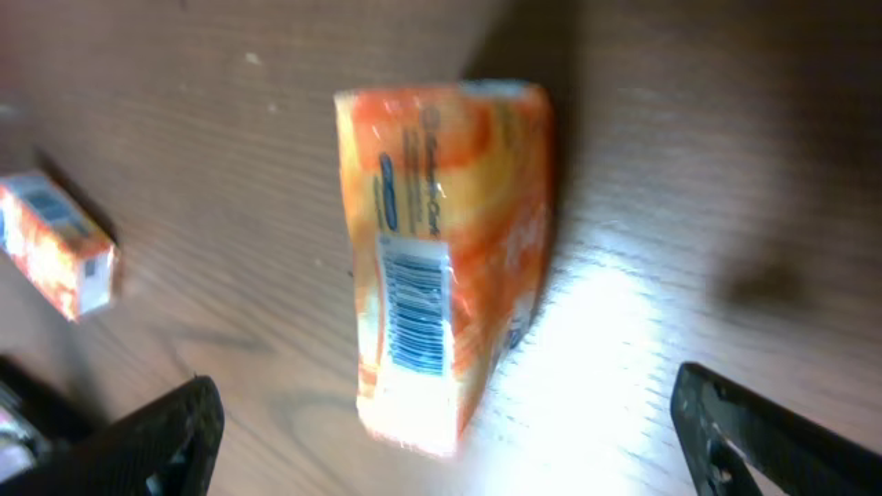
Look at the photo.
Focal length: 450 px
Reading the photo as a north-up map, which of the packet at pixel 445,145 or the barcode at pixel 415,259 would you reach first when walking in from its southern edge?
Answer:
The barcode.
With pixel rows counted downward from the top edge, which has the smaller row number, the packet at pixel 445,145 or the barcode?
Answer:
The packet.
